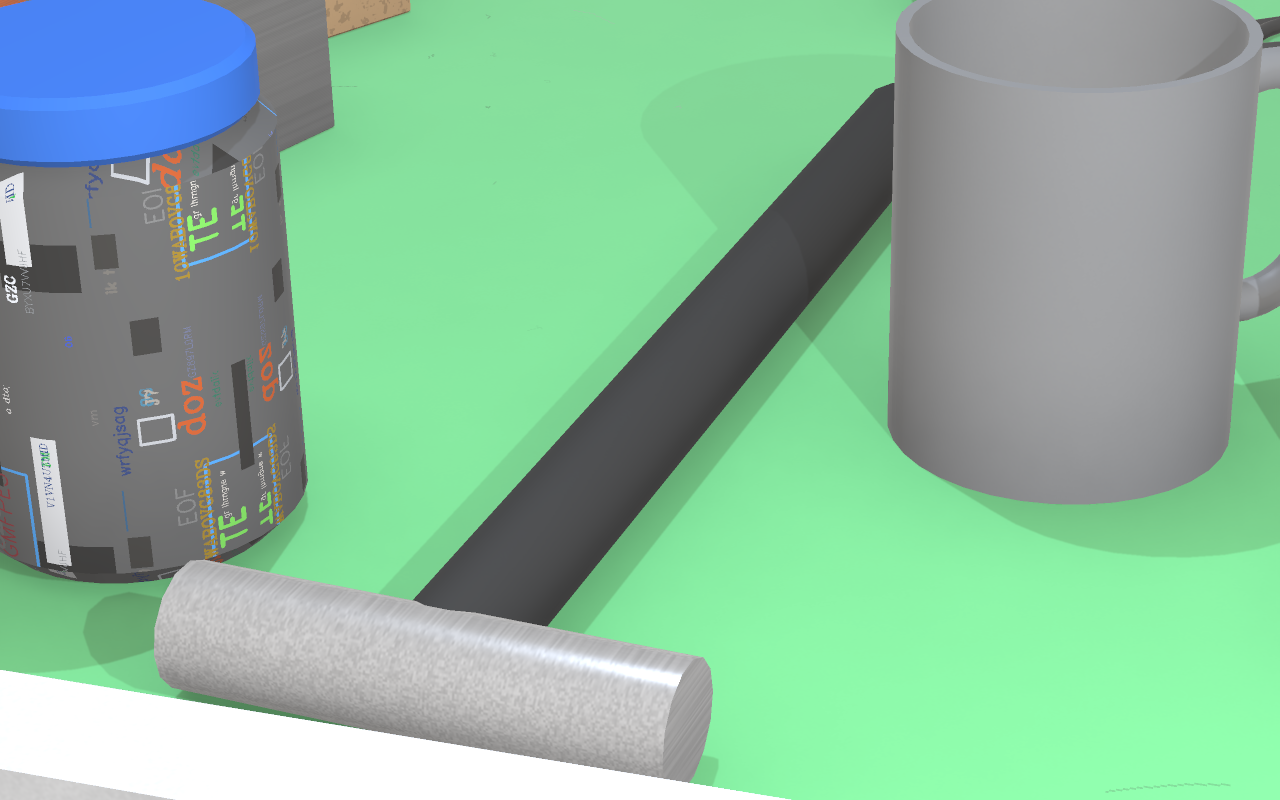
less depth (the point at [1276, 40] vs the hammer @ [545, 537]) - the hammer @ [545, 537]
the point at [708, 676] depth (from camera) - 21.2 inches
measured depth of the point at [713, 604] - 23.4 inches
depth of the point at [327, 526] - 24.8 inches
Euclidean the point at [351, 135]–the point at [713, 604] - 11.8 inches
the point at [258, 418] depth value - 23.8 inches
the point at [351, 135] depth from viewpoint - 33.3 inches
